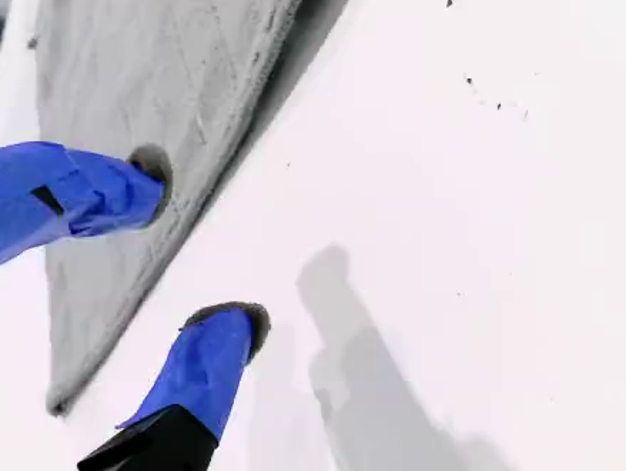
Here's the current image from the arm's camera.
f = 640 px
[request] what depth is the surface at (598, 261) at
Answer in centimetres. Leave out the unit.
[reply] 10.3
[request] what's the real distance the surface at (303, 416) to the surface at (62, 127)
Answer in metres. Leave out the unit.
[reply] 0.292
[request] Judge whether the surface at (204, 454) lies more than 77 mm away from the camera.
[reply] Yes.
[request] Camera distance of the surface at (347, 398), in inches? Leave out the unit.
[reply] 5.7
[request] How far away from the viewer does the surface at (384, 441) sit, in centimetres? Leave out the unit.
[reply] 13.3
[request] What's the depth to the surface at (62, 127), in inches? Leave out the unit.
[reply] 15.1
